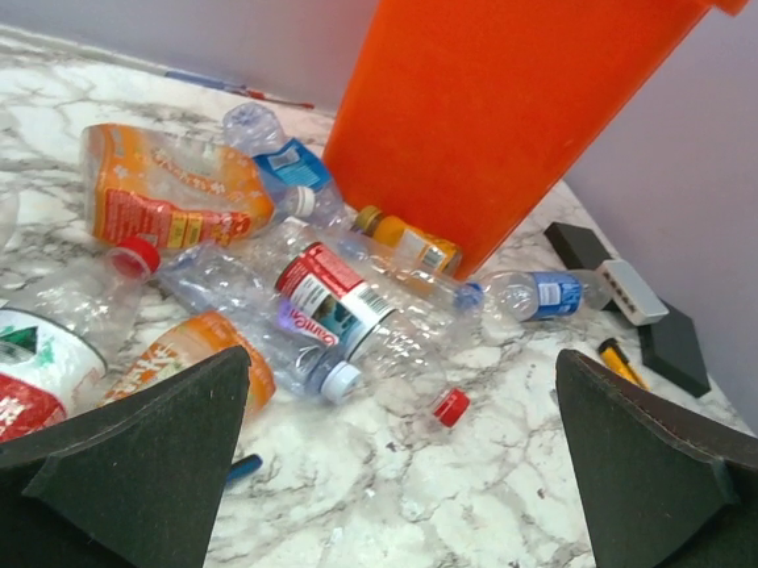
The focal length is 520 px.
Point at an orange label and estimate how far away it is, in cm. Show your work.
Position in the image: (174, 191)
Edges: (90, 181), (270, 199)
Size in the image = sqrt((270 - 90)^2 + (199 - 181)^2) = 181 px
Real size: about 14.0 cm
Depth = focal length * real size / size in the image = 520 * 14.0 / 181 = 40.2 cm
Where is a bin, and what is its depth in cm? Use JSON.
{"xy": [490, 75], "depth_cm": 47.4}
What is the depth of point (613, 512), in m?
0.105
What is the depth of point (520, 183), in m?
0.520
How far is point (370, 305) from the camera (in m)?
0.433
